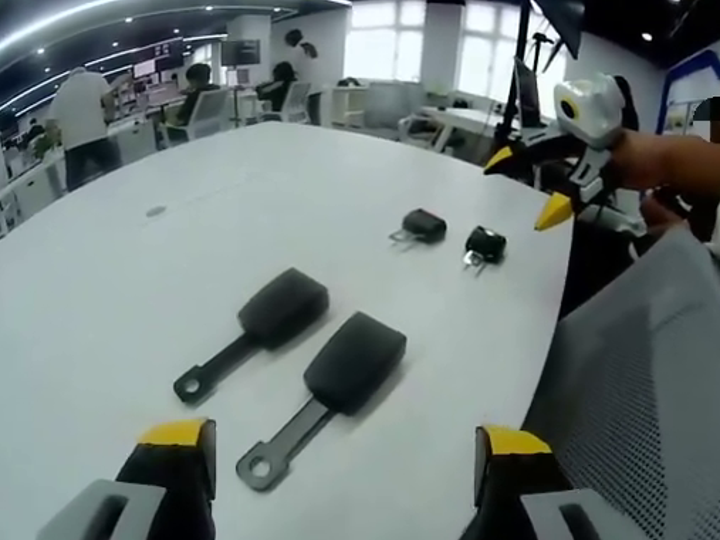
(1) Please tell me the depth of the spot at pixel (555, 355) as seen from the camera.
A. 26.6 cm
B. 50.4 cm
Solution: A.
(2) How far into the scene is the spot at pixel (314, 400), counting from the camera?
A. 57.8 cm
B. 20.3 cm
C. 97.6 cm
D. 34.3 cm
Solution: B.
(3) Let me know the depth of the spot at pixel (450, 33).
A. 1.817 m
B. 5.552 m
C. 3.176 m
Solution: C.
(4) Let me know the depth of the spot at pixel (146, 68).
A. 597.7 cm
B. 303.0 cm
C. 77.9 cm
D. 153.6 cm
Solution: B.
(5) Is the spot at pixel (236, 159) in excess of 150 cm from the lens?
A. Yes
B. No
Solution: B.
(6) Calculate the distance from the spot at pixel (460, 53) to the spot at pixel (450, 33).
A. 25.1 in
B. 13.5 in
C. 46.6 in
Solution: B.
